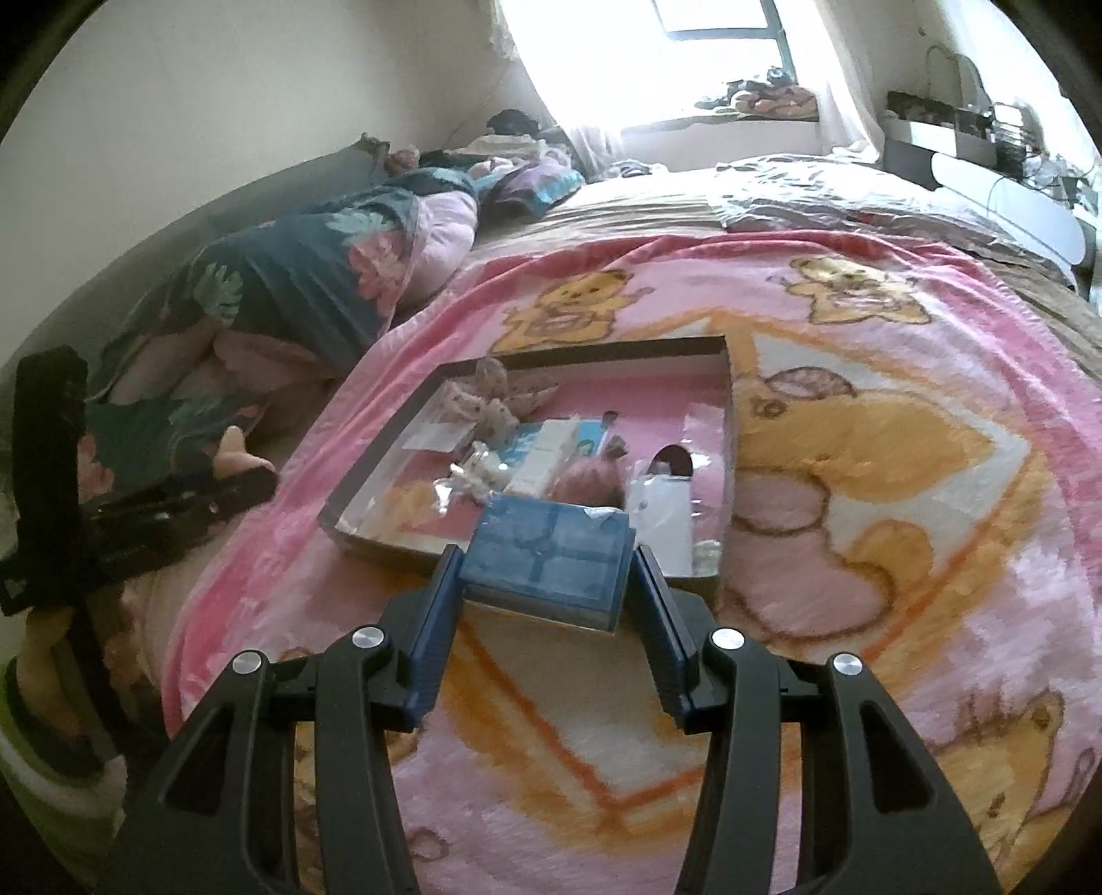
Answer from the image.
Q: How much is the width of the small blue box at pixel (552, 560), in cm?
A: 4.2 centimetres
